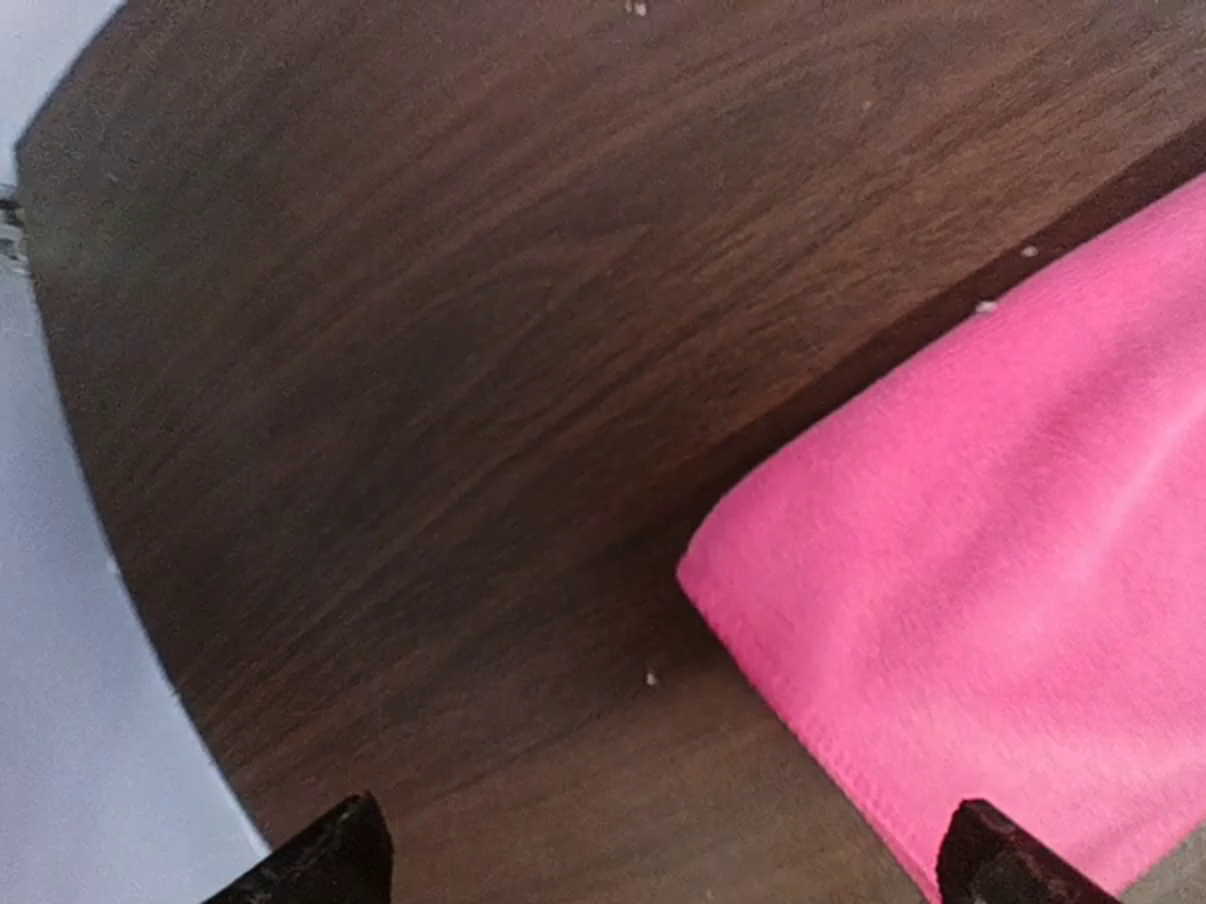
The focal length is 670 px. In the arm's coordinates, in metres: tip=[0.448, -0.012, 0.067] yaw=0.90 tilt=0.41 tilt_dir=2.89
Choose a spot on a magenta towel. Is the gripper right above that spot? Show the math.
Magenta towel: at (997, 585)
Where the gripper would land: (707, 718)
Offset right in the picture ≈ 0.063 m
Offset up in the picture ≈ 0.033 m
Picture right, in the arm's axes = (cos(yaw), sin(yaw)) = (cos(0.90), sin(0.90)) = (0.622, 0.783)
Picture up, in the arm's axes = (-sin(yaw), cos(yaw)) = (-0.783, 0.622)
Move = offset right × picture right + offset up × picture up = 0.063 × (0.622, 0.783) + 0.033 × (-0.783, 0.622) = (0.013, 0.070) m
Target = tip + move = (0.448, -0.012) + (0.013, 0.070) = (0.461, 0.058) m
Distance to move = √(0.013² + 0.070²) = 0.071 m
Lined up (within 0.02 m)? 0.071 ≥ 0.02, so no
